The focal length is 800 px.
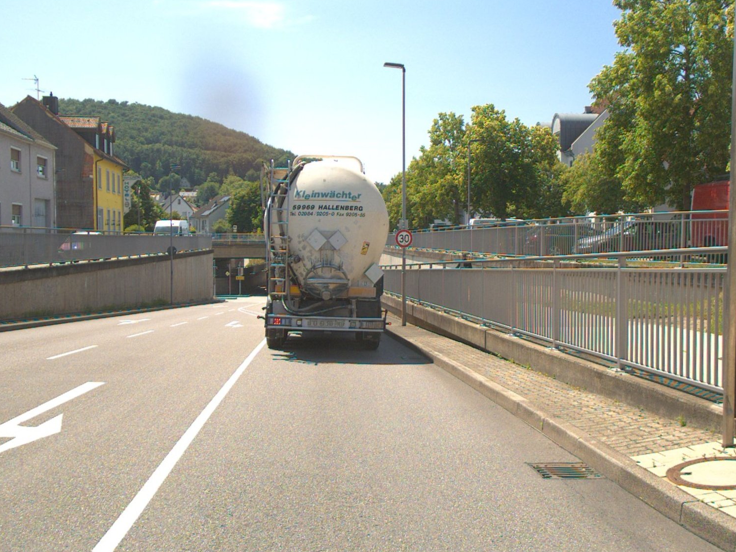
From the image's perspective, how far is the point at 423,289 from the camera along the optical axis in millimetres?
25268

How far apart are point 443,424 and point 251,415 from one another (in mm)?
2100

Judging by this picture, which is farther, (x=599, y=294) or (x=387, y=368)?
(x=387, y=368)

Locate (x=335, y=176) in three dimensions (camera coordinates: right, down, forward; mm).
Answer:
(-623, -1856, 15492)

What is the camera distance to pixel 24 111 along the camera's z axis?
62.7 metres

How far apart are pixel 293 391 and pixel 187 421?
8.74 feet

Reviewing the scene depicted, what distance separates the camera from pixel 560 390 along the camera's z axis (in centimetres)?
976

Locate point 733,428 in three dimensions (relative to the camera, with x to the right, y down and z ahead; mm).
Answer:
(2781, 1104, 6058)

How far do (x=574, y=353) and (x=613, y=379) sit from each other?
2.09 metres

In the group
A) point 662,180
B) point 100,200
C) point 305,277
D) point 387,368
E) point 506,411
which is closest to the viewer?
point 506,411

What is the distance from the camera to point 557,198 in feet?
237

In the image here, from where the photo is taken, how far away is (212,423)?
8209mm

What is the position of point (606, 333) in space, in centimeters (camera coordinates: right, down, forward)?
(286, 65, 955)

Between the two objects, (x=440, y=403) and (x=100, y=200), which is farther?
(x=100, y=200)

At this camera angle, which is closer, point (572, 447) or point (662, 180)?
point (572, 447)

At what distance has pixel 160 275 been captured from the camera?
48.2 m

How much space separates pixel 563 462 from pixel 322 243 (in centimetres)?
904

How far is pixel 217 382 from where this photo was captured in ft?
37.9

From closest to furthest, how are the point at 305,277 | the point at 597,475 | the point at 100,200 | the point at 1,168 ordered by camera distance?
the point at 597,475, the point at 305,277, the point at 1,168, the point at 100,200

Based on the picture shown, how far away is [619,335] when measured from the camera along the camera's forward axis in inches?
360

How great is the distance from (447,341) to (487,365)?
5585 mm

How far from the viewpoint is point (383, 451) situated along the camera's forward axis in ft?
23.4

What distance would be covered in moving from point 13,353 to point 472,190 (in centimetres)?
2898
